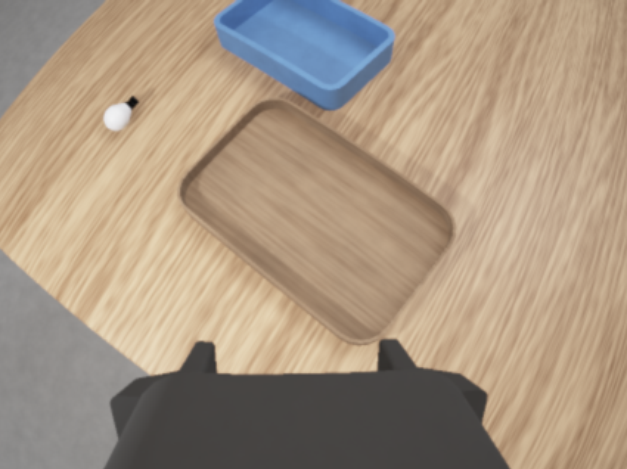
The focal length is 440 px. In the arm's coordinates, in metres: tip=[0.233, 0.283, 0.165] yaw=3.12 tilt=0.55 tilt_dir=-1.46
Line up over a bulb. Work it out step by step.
Bulb: at (120, 114)
Spot straight below the gripper: (314, 376)
Gap right in the picture ≈ -0.213 m
Gap up in the picture ≈ 0.288 m
Picture right, in the arm's axes = (cos(yaw), sin(yaw)) = (cos(3.12), sin(3.12)) = (-1.000, 0.022)
Picture up, in the arm's axes = (-sin(yaw), cos(yaw)) = (-0.022, -1.000)
Move = gap right × picture right + gap up × picture up = -0.213 × (-1.000, 0.022) + 0.288 × (-0.022, -1.000) = (0.207, -0.293) m
Goal = tip + move = (0.233, 0.283) + (0.207, -0.293) = (0.440, -0.010) m
Distance to move = √(0.207² + (-0.293)²) = 0.359 m
Already lined up (within 0.02 m)? 0.359 ≥ 0.02, so no
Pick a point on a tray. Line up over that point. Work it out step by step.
Tray: at (319, 217)
Spot straight below the gripper: (314, 376)
Gap right in the picture ≈ 0.010 m
Gap up in the picture ≈ 0.153 m
Picture right, in the arm's axes = (cos(yaw), sin(yaw)) = (cos(3.12), sin(3.12)) = (-1.000, 0.022)
Picture up, in the arm's axes = (-sin(yaw), cos(yaw)) = (-0.022, -1.000)
Move = gap right × picture right + gap up × picture up = 0.010 × (-1.000, 0.022) + 0.153 × (-0.022, -1.000) = (-0.013, -0.153) m
Goal = tip + move = (0.233, 0.283) + (-0.013, -0.153) = (0.220, 0.130) m
Distance to move = √((-0.013)² + (-0.153)²) = 0.154 m
Already lined up (within 0.02 m)? 0.154 ≥ 0.02, so no
